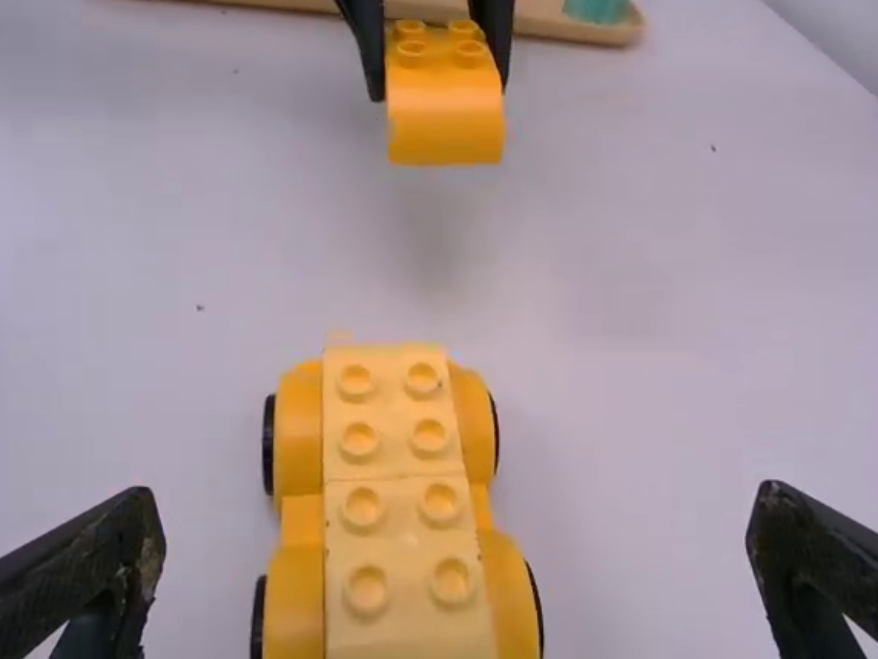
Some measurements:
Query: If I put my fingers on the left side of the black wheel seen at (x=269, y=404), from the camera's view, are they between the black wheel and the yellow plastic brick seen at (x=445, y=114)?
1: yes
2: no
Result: 2
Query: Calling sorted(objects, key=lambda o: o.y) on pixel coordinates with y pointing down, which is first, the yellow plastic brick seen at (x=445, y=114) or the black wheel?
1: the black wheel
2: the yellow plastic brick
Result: 2
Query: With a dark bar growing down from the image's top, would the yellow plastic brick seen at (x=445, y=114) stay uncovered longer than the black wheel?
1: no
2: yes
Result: 1
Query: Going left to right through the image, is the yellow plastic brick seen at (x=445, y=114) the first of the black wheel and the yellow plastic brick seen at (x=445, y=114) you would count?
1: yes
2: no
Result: 2
